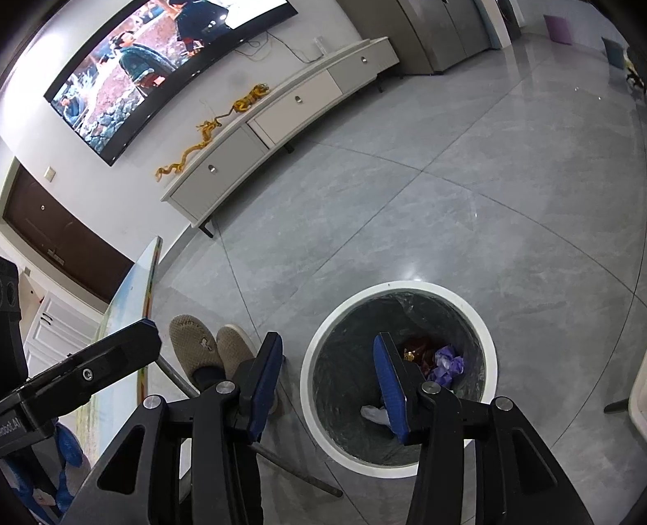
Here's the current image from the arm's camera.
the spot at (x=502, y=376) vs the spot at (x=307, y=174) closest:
the spot at (x=502, y=376)
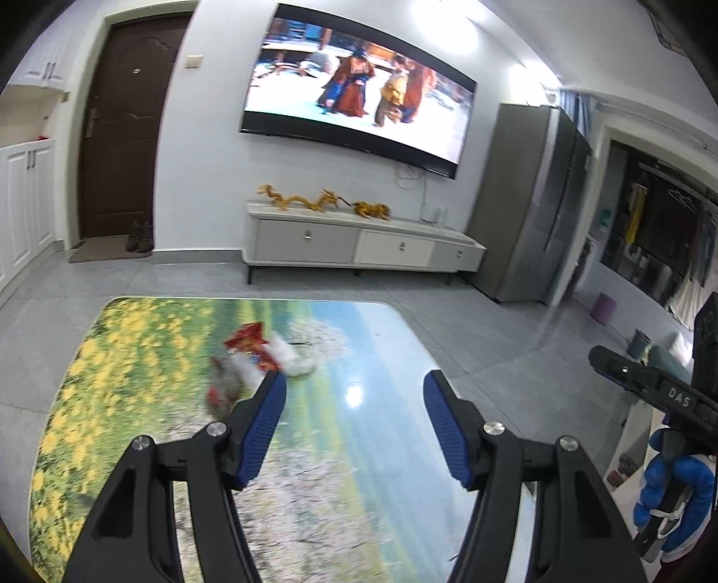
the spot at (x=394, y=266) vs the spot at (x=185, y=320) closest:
the spot at (x=185, y=320)
